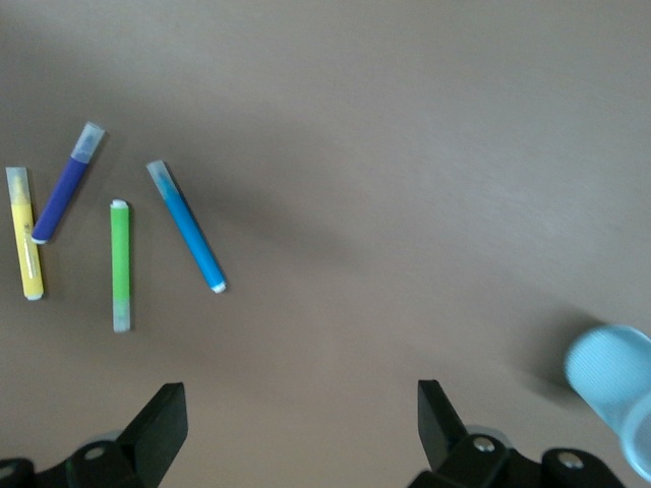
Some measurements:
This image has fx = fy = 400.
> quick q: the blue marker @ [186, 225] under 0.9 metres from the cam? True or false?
true
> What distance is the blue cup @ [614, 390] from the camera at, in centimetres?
30.4 centimetres.
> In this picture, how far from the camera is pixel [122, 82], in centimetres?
Depth: 34.6 centimetres.
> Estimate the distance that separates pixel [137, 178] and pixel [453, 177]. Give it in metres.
Somewhere around 0.286 metres.
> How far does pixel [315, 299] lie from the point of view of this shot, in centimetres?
Its depth is about 37.7 centimetres.
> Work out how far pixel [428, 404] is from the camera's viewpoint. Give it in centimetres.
About 12.9 centimetres from the camera.
